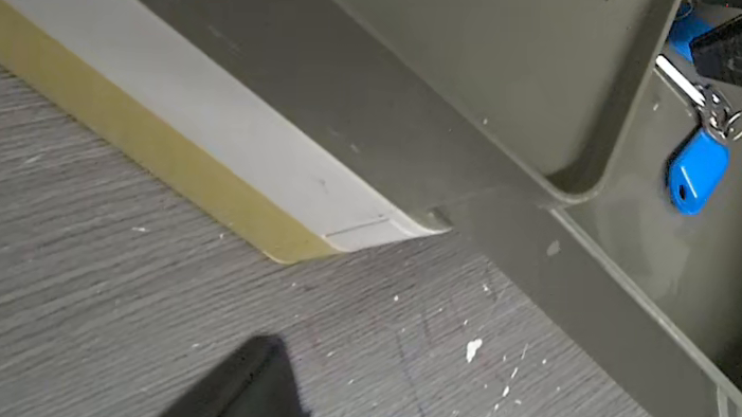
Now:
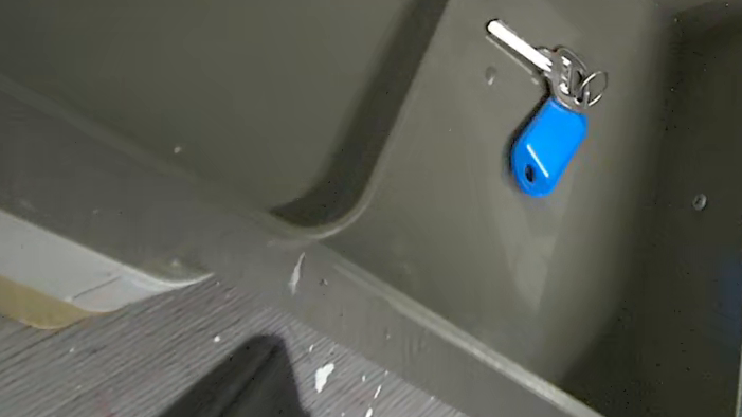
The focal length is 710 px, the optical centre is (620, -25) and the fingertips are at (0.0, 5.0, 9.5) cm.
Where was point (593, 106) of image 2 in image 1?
[736, 142]
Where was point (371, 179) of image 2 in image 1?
[607, 164]
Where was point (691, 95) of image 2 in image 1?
out of view
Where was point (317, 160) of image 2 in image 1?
[571, 142]
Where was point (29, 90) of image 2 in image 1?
[393, 46]
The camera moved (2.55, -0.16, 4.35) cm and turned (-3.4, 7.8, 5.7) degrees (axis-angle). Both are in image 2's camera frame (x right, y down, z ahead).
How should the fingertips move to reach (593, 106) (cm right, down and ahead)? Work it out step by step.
Same point in image 1: (736, 142)
Lens distortion: small
Without the rotation = (736, 142) rotated by (3.4, -7.8, -5.7) degrees = (651, 89)
Disparity in x = 651 − 593 = 58 px
Pixels from centre = 651 − 620 = 31 px
Depth = (focal length × move right − pixels from centre × move ahead) / disparity = (710 × 2.55 − 31 × 4.35) / 58 = (1810.5 − 134.85) / 58 = 1675.65 / 58 = 28.9 cm
Right of the camera ≈ -1.1 cm
Down from the camera ≈ 5.0 cm
From the fingertips = (right, down, depth) − fingertips = (-1.1, 5.0, 28.9) − (0.0, 5.0, 9.5) = (-1.1, 0.0, 19.4) cm
Would closing now pinch that exact spot? no
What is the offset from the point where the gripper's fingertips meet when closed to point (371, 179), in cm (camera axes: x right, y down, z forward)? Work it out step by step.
Same point in image 1: (607, 164)
Lens distortion: small
Without the rotation = (607, 164) rotated by (3.4, -7.8, -5.7) degrees = (527, 126)
Disparity in x = 527 − 371 = 156 px
Pixels from centre = 527 − 620 = -93 px
Depth = (focal length × move right − pixels from centre × move ahead) / disparity = (710 × 2.55 − (-93) × 4.35) / 156 = (1810.5 − (-404.55)) / 156 = 2215.05 / 156 = 14.2 cm
Right of the camera ≈ -5.0 cm
Down from the camera ≈ 3.8 cm
From the fingertips = (right, down, depth) − fingertips = (-5.0, 3.8, 14.2) − (0.0, 5.0, 9.5) = (-5.0, -1.2, 4.7) cm
Would closing now pinch that exact spot? no
